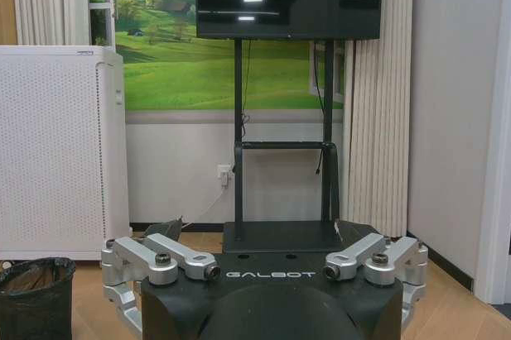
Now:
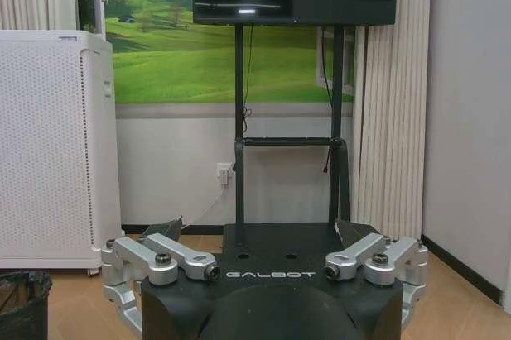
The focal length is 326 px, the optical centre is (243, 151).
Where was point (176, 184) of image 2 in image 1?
[180, 185]
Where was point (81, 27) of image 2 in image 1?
[93, 40]
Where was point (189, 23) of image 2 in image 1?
[192, 37]
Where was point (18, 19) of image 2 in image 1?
[37, 32]
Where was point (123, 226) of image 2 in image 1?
[131, 223]
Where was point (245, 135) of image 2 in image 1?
[244, 139]
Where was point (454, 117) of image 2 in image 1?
[433, 123]
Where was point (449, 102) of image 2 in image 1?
[429, 109]
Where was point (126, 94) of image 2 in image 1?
[134, 101]
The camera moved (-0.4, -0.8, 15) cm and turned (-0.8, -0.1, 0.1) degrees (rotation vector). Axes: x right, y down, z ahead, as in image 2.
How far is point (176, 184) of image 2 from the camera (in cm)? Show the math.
Match in image 1: (180, 185)
Lens distortion: small
Corrected for the turn = (180, 185) rotated by (0.8, 0.1, -0.1) degrees = (181, 181)
Disparity in x = 181 − 176 = 5 px, too small to triangulate
Depth ≈ 189.9 cm
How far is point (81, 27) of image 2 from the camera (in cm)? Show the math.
Match in image 1: (93, 40)
Lens distortion: small
Corrected for the turn = (93, 40) rotated by (0.8, 0.1, -0.1) degrees = (93, 35)
Disparity in x = 93 − 81 = 12 px
Pixels from centre = 93 − 243 = -150 px
Depth = (focal length × move right − pixels from centre × move ahead) ÷ disparity = (326 × (-0.4) − (-150) × 15) ÷ 12 = (-130.4 − (-2250)) ÷ 12 = 2119.6 ÷ 12 = 176.6 cm
